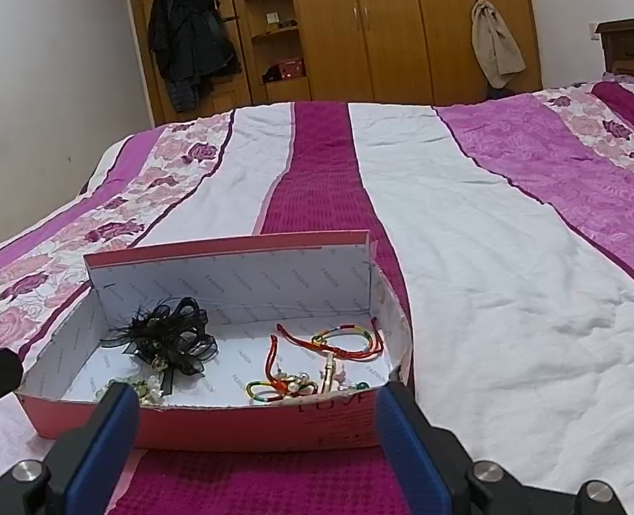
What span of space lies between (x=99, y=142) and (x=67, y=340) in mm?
2619

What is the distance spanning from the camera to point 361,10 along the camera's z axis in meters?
2.31

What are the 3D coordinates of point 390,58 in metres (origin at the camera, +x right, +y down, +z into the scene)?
(0.496, -1.255, 2.419)

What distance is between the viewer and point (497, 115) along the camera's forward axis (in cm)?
116.7

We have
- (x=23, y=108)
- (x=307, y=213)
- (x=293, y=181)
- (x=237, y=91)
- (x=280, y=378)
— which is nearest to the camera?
(x=280, y=378)

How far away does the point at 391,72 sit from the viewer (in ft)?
8.07

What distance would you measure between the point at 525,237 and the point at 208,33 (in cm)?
302.1

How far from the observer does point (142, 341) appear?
0.32 meters

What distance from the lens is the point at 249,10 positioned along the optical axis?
2.77 meters

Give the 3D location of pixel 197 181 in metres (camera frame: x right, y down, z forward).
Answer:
(-0.288, -0.190, 0.986)

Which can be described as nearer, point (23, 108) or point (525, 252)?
point (525, 252)

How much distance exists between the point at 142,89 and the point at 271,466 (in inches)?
136.01

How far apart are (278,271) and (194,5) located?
10.366 feet

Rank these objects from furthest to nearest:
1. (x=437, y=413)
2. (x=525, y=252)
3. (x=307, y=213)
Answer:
(x=307, y=213) > (x=525, y=252) > (x=437, y=413)

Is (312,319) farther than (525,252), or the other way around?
(525,252)

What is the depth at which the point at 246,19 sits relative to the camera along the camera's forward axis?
2.81m

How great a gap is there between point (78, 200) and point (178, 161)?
0.32 metres

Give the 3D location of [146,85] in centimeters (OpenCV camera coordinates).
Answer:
(-136.7, -146.0, 306.9)

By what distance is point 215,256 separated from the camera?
0.36 m

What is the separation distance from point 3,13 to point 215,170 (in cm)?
182.2

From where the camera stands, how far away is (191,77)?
290.2cm

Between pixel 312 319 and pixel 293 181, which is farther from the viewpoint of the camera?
pixel 293 181

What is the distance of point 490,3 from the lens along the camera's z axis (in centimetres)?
216.2
